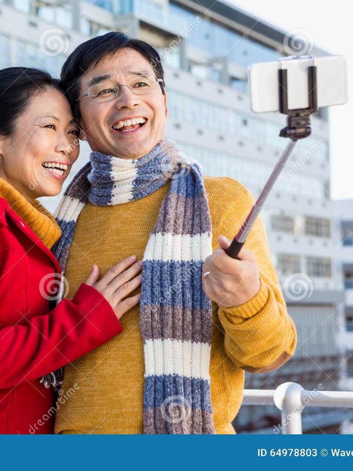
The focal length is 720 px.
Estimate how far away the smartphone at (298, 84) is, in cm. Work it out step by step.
Edge pixels: (249, 89), (347, 81)
Physical size across the view ≈ 15.8 cm
Size in pixels = √((347 - 249)² + (89 - 81)²) = 98 px
Distance = focal length × physical size / size in pixels = 720 × 15.8 / 98 = 116.1 cm
